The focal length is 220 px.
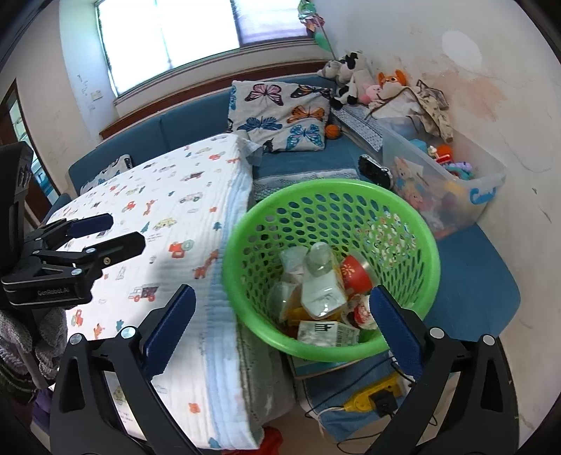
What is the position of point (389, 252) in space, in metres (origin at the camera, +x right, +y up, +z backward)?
(0.179, -0.045, -0.330)

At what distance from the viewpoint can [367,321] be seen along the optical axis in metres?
0.33

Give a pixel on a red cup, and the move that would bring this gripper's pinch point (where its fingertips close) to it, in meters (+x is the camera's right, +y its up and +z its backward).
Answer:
[356,271], offset (0.122, -0.040, -0.211)

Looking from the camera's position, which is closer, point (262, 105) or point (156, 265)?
point (156, 265)

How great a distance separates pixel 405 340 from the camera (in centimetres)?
6.7

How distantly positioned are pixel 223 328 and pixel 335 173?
0.81 m

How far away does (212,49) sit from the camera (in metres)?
1.42

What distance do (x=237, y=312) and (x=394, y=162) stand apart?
2.303 ft

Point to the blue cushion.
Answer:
(470, 280)

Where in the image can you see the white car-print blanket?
(182,210)

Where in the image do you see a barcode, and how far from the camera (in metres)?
[328,333], 0.275 metres

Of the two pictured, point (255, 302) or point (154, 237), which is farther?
point (154, 237)

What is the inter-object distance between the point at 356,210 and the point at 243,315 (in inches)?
9.79

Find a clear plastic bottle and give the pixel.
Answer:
[321,280]

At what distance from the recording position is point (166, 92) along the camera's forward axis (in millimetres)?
1516

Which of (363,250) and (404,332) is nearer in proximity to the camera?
(404,332)

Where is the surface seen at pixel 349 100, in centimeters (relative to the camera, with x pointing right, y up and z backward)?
(36.8, 69.1, -100.8)

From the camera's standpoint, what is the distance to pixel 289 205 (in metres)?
0.35

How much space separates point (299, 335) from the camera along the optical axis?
29.9cm

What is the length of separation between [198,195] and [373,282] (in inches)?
13.97

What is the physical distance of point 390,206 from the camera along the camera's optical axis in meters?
0.30

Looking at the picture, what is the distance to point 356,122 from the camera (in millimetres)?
971
